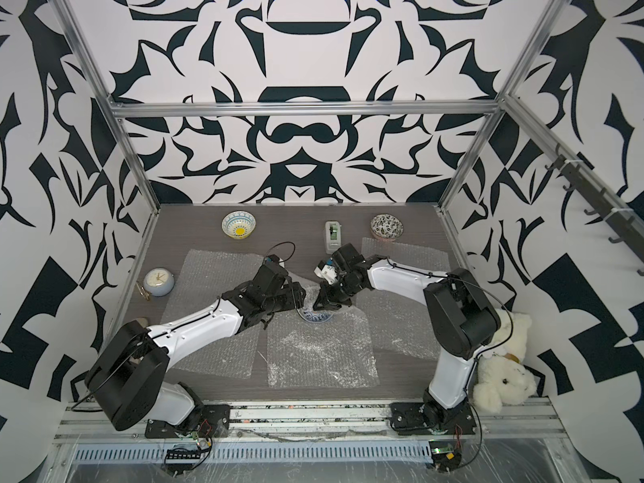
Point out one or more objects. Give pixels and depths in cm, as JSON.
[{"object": "yellow centre patterned bowl", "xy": [236, 224], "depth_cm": 114.3}]
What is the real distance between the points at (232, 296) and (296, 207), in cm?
68.5
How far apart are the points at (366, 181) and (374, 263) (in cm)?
57.1
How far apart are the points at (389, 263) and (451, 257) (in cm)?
54.3
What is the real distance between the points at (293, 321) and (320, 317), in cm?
8.3
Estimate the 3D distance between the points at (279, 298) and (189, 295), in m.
0.383
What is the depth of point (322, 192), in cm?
123.7
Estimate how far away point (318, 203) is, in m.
1.272
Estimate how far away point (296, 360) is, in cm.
84.5
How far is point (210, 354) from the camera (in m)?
0.856
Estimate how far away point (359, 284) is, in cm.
73.6
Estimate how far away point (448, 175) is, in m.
1.167
